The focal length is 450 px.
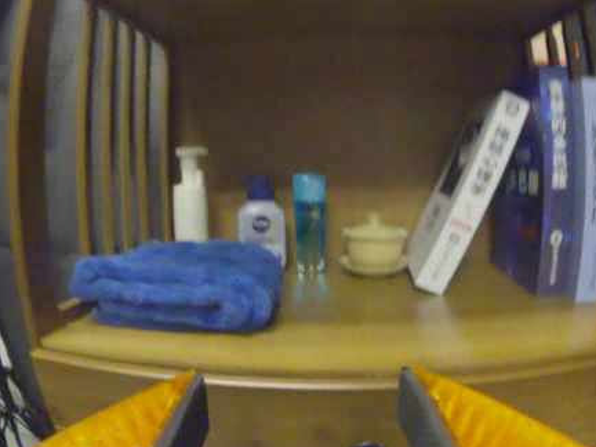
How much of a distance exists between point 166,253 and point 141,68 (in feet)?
0.94

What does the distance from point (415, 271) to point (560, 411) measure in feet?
0.82

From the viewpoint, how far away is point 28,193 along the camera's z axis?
0.32 m

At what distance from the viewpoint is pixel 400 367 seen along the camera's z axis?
296 millimetres

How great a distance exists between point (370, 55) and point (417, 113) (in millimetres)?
119

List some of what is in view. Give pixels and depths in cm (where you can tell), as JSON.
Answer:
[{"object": "warm brown wooden countertop", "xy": [380, 327], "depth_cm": 37.5}, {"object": "closed wooden drawer", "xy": [297, 435], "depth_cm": 29.0}, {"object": "clear blue bottle", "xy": [309, 220]}, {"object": "saucer", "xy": [374, 244], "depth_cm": 52.1}, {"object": "white pump bottle", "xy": [191, 196], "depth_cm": 56.7}]

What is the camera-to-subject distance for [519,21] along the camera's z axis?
1.581 ft

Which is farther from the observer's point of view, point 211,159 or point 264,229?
point 211,159

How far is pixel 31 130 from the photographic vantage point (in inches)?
12.38

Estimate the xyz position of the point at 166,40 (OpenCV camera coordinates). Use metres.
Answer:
(-0.194, -0.303, 0.588)

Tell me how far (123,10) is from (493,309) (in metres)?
0.55

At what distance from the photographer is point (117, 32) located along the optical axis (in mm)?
450

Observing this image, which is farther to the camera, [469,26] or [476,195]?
[469,26]

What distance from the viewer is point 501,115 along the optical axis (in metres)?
0.43

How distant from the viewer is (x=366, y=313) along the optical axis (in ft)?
1.35

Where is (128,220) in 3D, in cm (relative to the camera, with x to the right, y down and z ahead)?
(-19.6, -0.3, 50.0)

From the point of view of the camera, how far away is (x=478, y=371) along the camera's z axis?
288mm

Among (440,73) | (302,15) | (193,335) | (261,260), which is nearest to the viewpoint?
(193,335)
